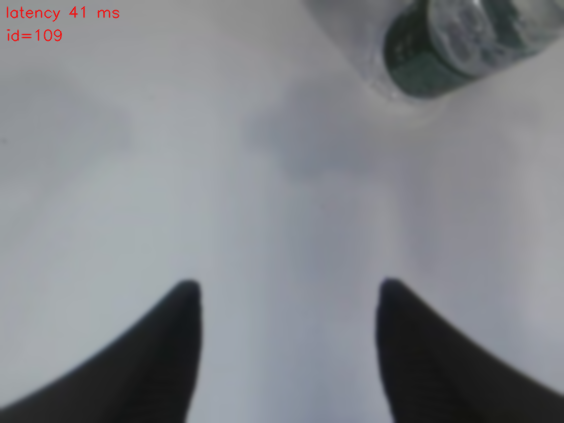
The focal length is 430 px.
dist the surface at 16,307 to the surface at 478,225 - 32.5 cm
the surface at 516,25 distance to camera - 20.0 cm
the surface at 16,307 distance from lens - 26.8 cm
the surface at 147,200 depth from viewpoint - 28.5 cm
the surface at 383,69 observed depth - 29.7 cm
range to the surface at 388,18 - 32.0 cm
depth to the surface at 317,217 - 30.8 cm
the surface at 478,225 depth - 33.5 cm
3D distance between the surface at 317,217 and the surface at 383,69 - 11.1 cm
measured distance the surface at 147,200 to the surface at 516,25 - 22.8 cm
